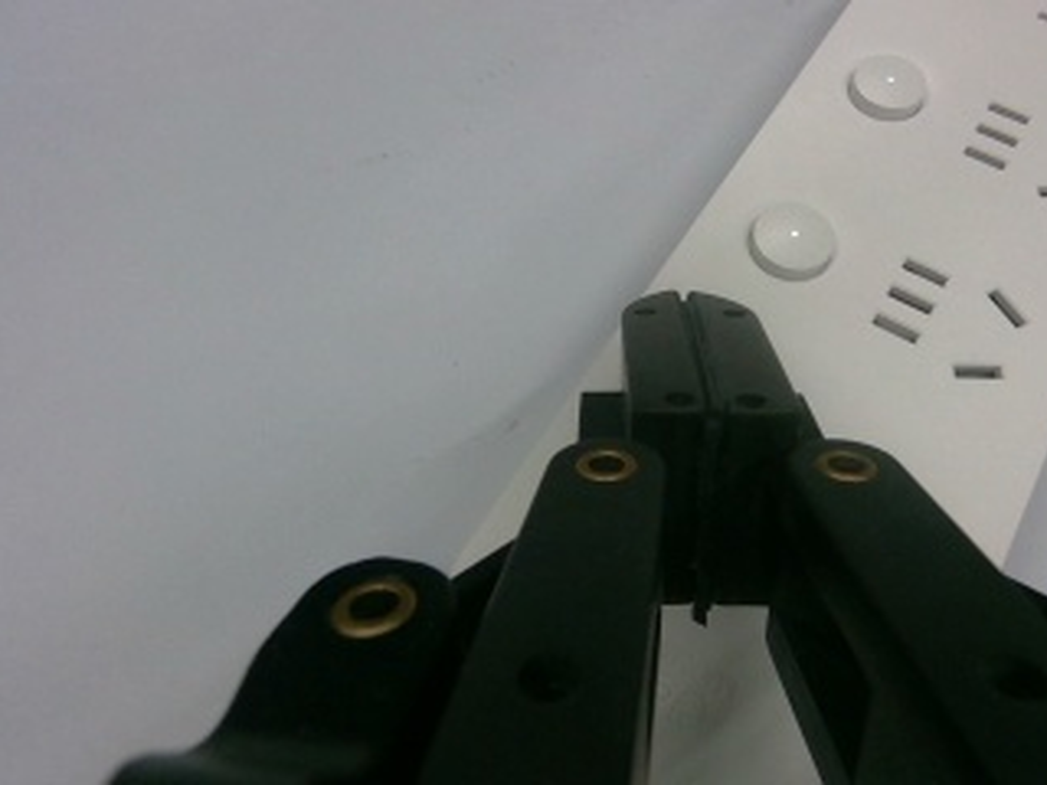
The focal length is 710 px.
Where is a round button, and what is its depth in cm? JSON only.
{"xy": [888, 89], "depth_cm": 13.7}
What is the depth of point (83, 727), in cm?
12.3
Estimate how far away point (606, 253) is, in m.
0.16
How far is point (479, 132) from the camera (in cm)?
17.7
